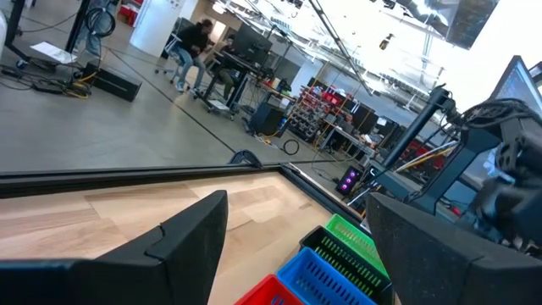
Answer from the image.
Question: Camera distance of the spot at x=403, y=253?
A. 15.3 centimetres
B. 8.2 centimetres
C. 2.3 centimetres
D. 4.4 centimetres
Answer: B. 8.2 centimetres

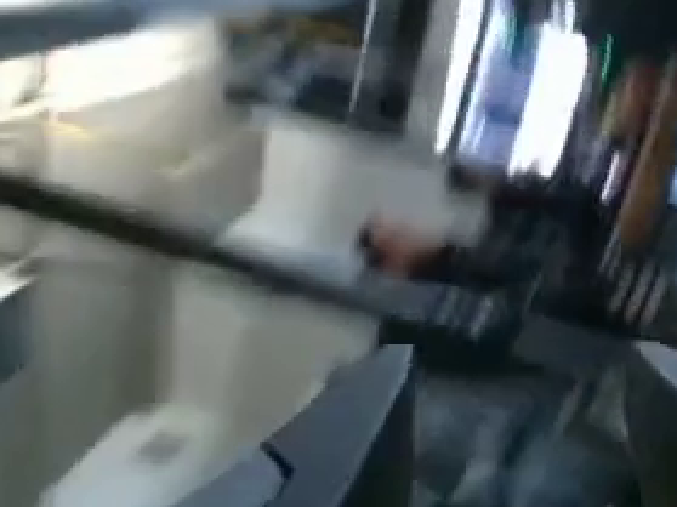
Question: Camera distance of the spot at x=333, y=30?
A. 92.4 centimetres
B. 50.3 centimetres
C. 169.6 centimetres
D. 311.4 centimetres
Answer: D. 311.4 centimetres

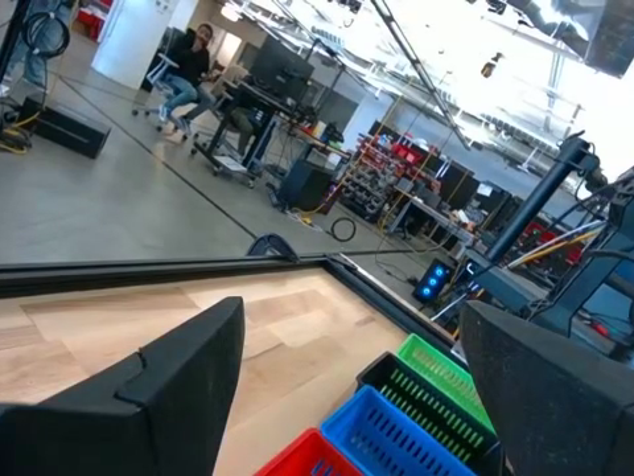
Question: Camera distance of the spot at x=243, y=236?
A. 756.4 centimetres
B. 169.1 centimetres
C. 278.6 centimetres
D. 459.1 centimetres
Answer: C. 278.6 centimetres

